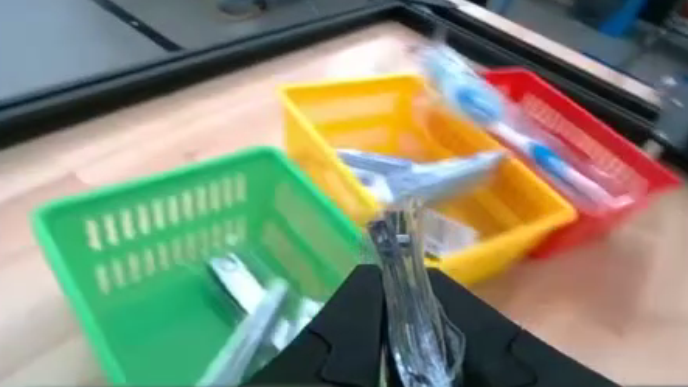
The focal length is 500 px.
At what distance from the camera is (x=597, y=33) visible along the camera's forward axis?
2.791m

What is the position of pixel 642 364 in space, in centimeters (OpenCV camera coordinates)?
(16.7, 9.6, 27.4)

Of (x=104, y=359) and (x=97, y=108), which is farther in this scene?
(x=97, y=108)

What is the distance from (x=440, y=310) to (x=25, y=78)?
2038 millimetres

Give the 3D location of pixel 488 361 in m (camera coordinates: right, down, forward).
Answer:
(0.019, 0.022, 0.064)

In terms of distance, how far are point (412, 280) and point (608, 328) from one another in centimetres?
25.1

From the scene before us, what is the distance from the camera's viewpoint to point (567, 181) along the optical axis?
0.317 metres

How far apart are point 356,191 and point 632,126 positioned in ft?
1.216

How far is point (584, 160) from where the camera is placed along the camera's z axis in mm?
376

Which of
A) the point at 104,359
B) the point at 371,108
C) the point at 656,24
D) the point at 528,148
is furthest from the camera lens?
the point at 656,24

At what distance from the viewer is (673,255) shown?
35.9cm

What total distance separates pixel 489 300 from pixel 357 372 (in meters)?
0.240

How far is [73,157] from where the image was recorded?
0.300 meters

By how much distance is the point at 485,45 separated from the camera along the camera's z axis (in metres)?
0.551

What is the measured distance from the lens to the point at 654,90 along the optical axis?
584 millimetres

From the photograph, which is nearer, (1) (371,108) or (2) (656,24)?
(1) (371,108)

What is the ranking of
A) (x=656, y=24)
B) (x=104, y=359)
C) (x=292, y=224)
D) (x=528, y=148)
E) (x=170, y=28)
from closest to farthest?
1. (x=104, y=359)
2. (x=292, y=224)
3. (x=528, y=148)
4. (x=170, y=28)
5. (x=656, y=24)

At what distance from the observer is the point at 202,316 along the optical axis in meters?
0.234

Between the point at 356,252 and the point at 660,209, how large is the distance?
314mm

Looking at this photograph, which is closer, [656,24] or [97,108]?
[97,108]

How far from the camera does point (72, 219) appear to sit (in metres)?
0.200

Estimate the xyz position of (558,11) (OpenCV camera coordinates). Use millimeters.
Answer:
(1240, -1049, 2894)

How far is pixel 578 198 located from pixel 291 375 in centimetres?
29.7
